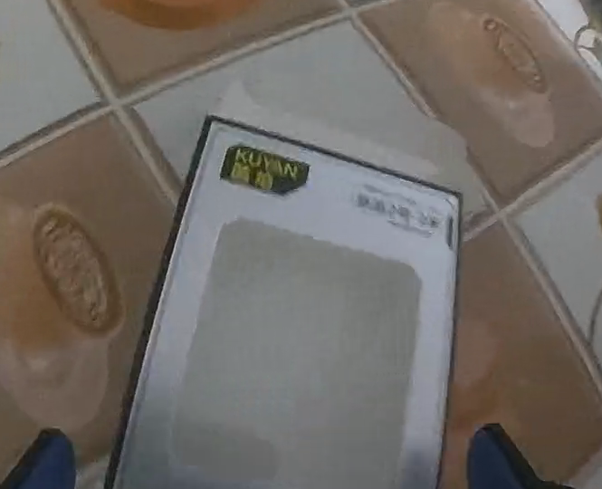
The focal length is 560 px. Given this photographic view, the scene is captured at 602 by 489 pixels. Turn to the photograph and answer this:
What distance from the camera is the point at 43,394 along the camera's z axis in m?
0.129

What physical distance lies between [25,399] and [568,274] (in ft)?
0.578

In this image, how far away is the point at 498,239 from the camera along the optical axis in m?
0.177

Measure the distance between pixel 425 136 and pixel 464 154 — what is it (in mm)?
15

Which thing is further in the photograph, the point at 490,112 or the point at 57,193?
the point at 490,112

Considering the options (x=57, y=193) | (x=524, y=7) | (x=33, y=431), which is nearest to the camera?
(x=33, y=431)

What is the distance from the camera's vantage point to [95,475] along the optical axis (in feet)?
0.412

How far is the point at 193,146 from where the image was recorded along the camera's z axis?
0.528ft

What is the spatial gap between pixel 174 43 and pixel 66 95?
3.9 centimetres

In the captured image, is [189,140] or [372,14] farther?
[372,14]

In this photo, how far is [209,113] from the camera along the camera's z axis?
165 millimetres

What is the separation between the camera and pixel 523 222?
0.182 meters

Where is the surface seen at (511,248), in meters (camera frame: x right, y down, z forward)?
(0.070, 0.000, 0.177)

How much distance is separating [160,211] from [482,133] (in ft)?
0.375

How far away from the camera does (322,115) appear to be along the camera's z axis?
17.5 centimetres

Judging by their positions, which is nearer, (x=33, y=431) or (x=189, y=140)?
(x=33, y=431)

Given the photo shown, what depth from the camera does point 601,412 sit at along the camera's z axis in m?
0.167

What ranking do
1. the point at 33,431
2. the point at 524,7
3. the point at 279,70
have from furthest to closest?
1. the point at 524,7
2. the point at 279,70
3. the point at 33,431

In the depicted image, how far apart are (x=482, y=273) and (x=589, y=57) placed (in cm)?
13.4

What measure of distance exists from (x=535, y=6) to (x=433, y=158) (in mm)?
113

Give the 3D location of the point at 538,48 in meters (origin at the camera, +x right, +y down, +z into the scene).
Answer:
(0.102, -0.085, 0.215)

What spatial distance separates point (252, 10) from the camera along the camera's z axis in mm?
183

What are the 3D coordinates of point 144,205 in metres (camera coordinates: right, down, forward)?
(-0.044, -0.011, 0.152)
